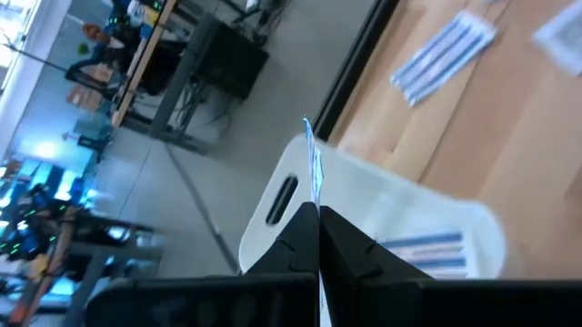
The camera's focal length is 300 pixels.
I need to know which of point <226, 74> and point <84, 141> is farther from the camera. point <84, 141>
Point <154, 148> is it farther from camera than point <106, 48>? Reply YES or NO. YES
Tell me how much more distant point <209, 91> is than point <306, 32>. ~3.0 feet
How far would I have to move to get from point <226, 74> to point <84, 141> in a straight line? ~7.7 feet
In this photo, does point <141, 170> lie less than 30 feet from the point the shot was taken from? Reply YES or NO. YES
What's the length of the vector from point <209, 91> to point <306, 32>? ~4.5 feet
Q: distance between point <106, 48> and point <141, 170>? ~7.5 feet
